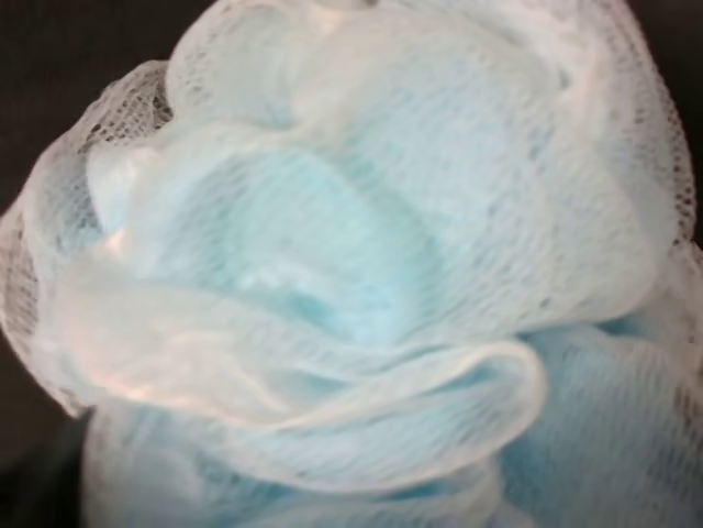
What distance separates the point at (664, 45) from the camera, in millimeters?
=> around 168 mm
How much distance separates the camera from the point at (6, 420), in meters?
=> around 0.191 m
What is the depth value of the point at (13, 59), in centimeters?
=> around 17.7 cm
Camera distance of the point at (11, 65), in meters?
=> around 0.177 m
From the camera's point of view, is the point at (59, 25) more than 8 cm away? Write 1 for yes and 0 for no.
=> 1
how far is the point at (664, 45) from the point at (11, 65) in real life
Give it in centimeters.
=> around 16.8 cm
